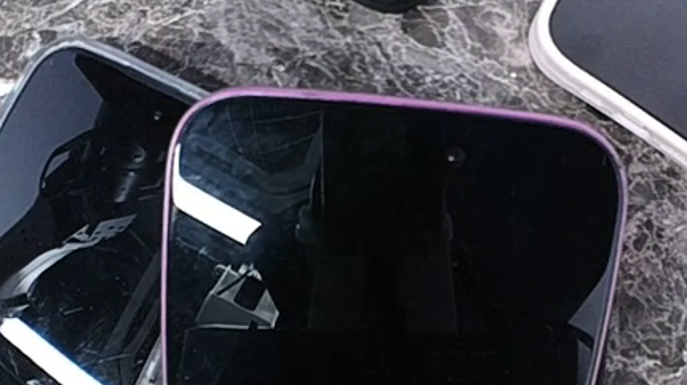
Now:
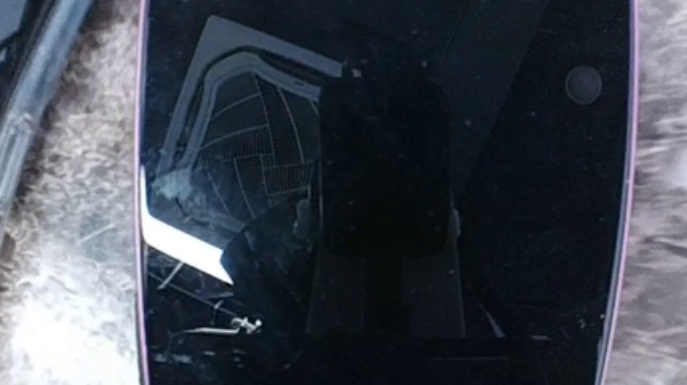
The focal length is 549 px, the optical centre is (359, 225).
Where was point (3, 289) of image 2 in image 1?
out of view
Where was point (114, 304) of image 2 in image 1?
out of view
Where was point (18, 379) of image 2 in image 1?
out of view
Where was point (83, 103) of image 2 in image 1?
hidden
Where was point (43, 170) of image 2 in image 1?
hidden
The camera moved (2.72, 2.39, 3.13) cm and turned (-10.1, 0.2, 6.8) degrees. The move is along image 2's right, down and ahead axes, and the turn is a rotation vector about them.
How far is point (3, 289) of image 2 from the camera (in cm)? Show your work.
Match in image 1: out of view, so can't triangulate
Estimated depth ≈ 10.2 cm
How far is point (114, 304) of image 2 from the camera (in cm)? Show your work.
Match in image 1: out of view, so can't triangulate
Estimated depth ≈ 10.3 cm
